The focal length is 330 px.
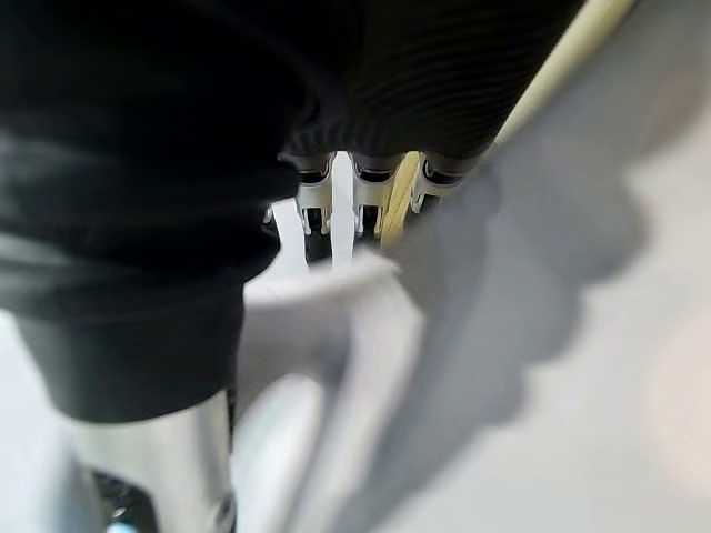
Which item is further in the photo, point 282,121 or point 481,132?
point 481,132

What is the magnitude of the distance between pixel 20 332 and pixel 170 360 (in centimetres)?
2.0

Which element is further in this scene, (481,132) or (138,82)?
(481,132)

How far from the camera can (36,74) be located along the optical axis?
3.4 cm

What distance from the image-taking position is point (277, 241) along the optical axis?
0.062 meters

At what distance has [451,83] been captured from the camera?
5.7 centimetres

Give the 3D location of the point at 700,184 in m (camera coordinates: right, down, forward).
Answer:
(0.202, -0.053, 0.186)

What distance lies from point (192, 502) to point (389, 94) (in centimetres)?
8.6

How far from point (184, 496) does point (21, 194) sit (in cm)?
5.9

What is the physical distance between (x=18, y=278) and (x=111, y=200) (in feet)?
0.054

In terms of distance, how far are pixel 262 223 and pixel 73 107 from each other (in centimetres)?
2.8

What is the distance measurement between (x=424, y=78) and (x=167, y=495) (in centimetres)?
8.8

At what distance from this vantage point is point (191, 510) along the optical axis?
0.066 meters

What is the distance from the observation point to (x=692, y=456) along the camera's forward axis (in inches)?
6.50

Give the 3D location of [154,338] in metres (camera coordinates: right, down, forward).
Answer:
(-0.028, 0.009, 0.049)

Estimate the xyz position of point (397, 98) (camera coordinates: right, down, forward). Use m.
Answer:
(0.009, -0.032, 0.060)

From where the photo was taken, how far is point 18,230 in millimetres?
41

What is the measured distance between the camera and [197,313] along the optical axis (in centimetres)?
5.2

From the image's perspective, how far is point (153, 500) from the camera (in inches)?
2.39

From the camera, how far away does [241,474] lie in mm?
162

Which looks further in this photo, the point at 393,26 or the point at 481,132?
the point at 481,132
